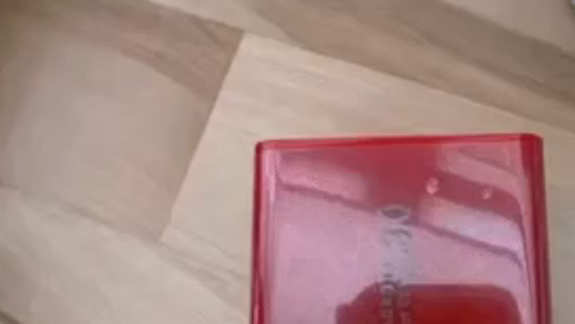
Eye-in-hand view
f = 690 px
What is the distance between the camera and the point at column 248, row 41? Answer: 14.5 cm
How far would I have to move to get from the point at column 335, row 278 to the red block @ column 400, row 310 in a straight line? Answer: 1.1 cm
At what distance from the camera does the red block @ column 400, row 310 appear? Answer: 9.7 cm
